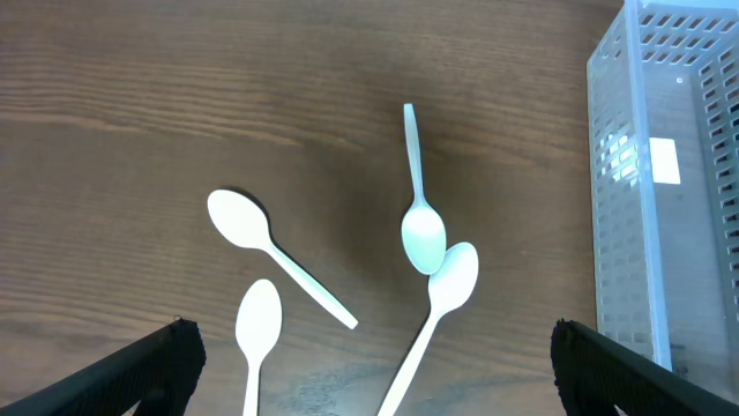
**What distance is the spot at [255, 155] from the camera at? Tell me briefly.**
It's roughly 35.5 cm from the lens.

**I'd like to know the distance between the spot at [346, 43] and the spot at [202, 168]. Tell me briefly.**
Approximately 19.4 cm.

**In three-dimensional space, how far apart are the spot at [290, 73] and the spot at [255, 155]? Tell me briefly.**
My estimate is 9.5 cm.

